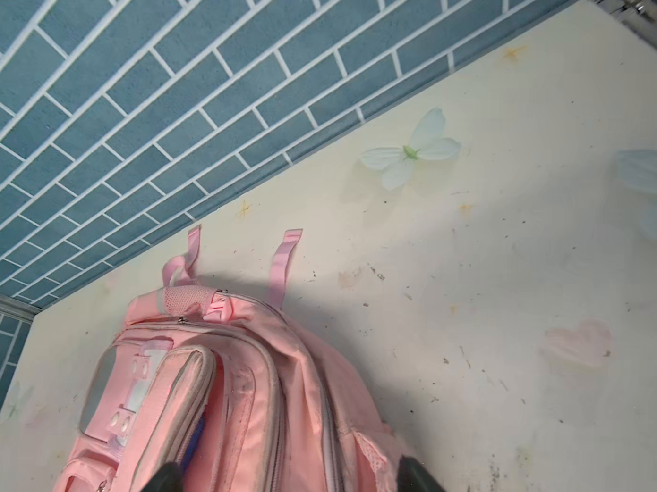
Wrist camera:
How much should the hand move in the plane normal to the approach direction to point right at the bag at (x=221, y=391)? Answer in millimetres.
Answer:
Aligning the claw with the bag at (x=221, y=391) in the gripper's frame takes 48 millimetres to the left and 93 millimetres down.
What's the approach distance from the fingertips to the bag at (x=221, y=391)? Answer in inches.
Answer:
Counting only the direction the gripper points, the bag at (x=221, y=391) is ahead of the jaw tips by 5.3 inches.
